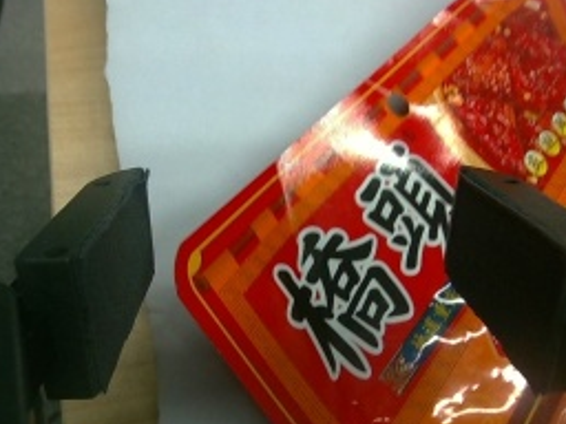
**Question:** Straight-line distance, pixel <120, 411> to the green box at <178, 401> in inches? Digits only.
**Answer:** Green box not visible

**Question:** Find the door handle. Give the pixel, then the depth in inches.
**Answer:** Not found

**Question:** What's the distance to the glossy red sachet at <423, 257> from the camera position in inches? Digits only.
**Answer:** 5.0

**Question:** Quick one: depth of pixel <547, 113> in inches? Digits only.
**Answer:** 6.4

